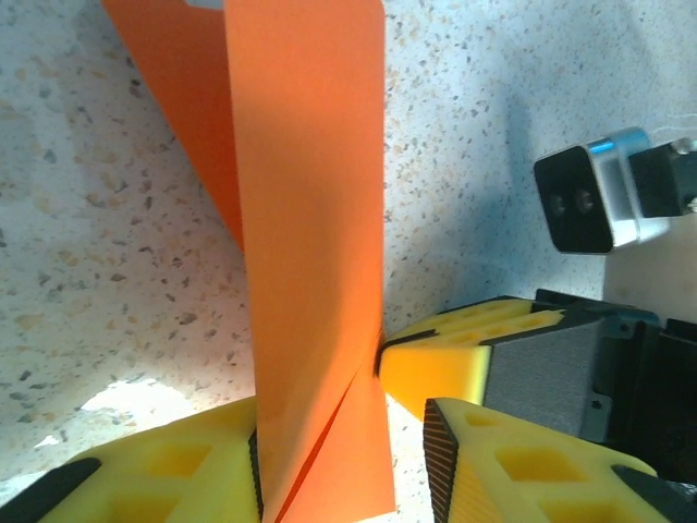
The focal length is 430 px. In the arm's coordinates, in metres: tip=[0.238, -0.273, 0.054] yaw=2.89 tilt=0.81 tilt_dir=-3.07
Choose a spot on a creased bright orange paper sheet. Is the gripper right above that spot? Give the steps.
Creased bright orange paper sheet: at (175, 40)
Spot straight below the gripper: (247, 351)
Error right in the image ~ -0.015 m
Error up in the image ~ 0.081 m
Image right, in the arm's axes = (cos(yaw), sin(yaw)) = (cos(2.89), sin(2.89)) = (-0.969, 0.249)
Image up, in the arm's axes = (-sin(yaw), cos(yaw)) = (-0.249, -0.969)
Move = error right * image right + error up * image up = -0.015 * (-0.969, 0.249) + 0.081 * (-0.249, -0.969) = (-0.006, -0.082) m
Goal = tip + move = (0.238, -0.273) + (-0.006, -0.082) = (0.232, -0.355) m
Distance to move = sqrt((-0.006)**2 + (-0.082)**2) = 0.082 m
Lined up (within 0.02 m)? 0.082 >= 0.02, so no
